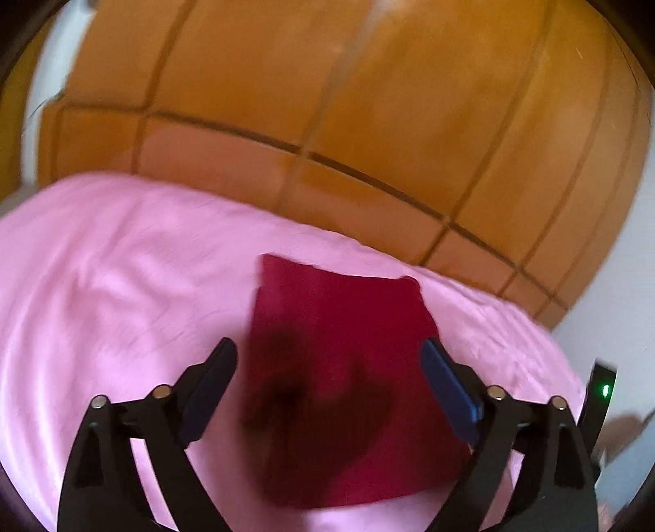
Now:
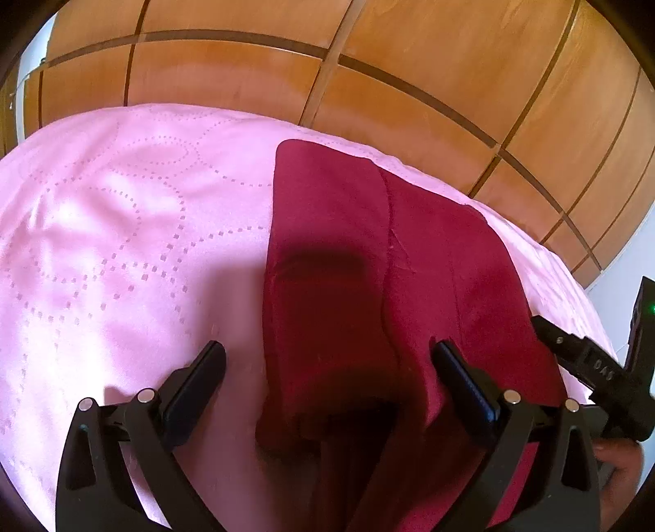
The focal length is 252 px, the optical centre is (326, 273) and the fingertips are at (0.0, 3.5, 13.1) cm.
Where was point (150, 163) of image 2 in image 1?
[167, 249]
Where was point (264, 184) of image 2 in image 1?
[247, 274]
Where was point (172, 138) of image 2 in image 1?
[180, 227]
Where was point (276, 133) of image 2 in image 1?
[257, 227]
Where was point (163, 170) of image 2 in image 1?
[178, 257]
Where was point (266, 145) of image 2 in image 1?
[249, 240]
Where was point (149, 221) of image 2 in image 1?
[173, 298]
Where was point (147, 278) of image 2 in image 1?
[177, 339]
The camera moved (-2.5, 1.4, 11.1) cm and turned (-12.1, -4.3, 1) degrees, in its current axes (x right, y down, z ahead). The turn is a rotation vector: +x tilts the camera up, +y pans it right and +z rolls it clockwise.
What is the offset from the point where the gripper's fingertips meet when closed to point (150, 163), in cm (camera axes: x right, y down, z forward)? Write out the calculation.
Match in image 1: (167, 249)
Lens distortion: too large to triangulate
Depth by eye: about 17.6 cm
Right of the camera: about -16.5 cm
Down from the camera: about -10.3 cm
From the fingertips = (right, down, depth) - fingertips = (-16.5, -10.3, 17.6) - (0.0, 3.5, 13.1) = (-16.5, -13.8, 4.5) cm
Would closing now pinch that exact spot? no
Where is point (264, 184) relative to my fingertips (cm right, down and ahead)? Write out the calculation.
Match in image 1: (247, 274)
Lens distortion: too large to triangulate
Depth by eye: about 20.9 cm
Right of the camera: about -5.5 cm
Down from the camera: about -7.9 cm
From the fingertips = (right, down, depth) - fingertips = (-5.5, -7.9, 20.9) - (0.0, 3.5, 13.1) = (-5.5, -11.4, 7.8) cm
Would closing now pinch that exact spot? no
